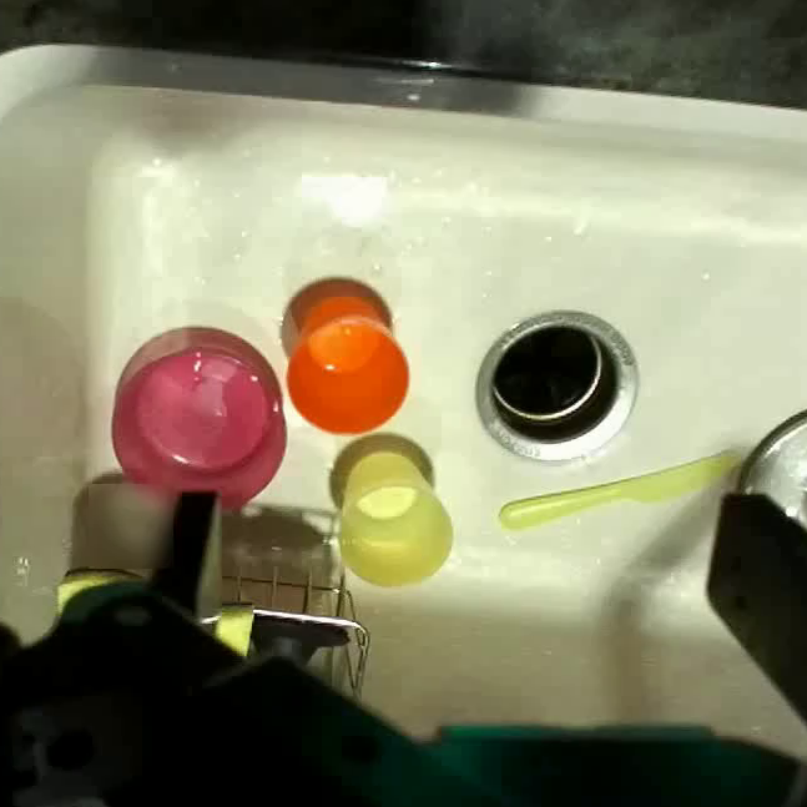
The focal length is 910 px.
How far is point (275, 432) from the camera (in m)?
0.66
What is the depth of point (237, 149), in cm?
59.1
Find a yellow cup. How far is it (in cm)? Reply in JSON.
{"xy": [397, 526], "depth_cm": 60.9}
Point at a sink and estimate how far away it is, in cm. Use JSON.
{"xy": [667, 226], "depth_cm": 59.7}
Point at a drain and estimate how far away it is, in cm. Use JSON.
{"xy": [556, 386], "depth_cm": 66.9}
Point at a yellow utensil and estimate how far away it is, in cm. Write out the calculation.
Position in the image: (620, 493)
Endpoints: (500, 521), (736, 466)
Size in the image = sqrt((736 - 500)^2 + (521 - 466)^2) = 242 px
Real size ≈ 17.3 cm
Distance from the camera = focal length * real size / size in the image = 910 * 17.3 / 242 = 65.1 cm
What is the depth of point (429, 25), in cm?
41.7
